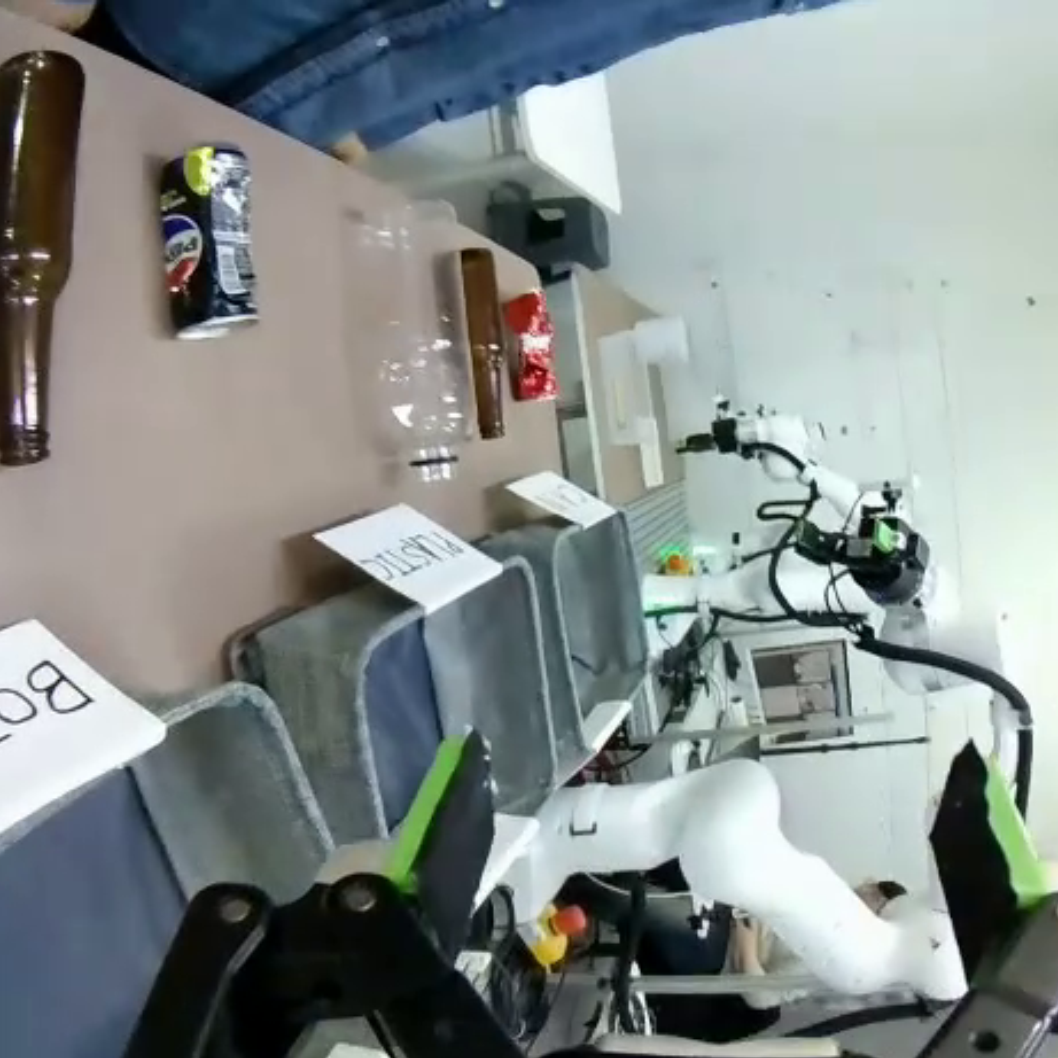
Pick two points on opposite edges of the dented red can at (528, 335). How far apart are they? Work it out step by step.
True size ≈ 12.7 cm
Edges: (524, 294), (535, 401)
Size in the image = √((535 − 524)² + (401 − 294)²) = 108 px
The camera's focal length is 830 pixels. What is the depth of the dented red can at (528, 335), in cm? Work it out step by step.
Distance from the camera = focal length × true size ÷ size in the image = 830 × 12.7 ÷ 108 = 97.6 cm
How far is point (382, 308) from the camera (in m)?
0.638
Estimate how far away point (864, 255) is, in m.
2.677
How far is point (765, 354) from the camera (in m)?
2.786
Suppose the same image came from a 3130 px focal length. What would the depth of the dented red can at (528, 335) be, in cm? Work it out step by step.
Distance from the camera = focal length × true size ÷ size in the image = 3130 × 12.7 ÷ 108 = 368.1 cm
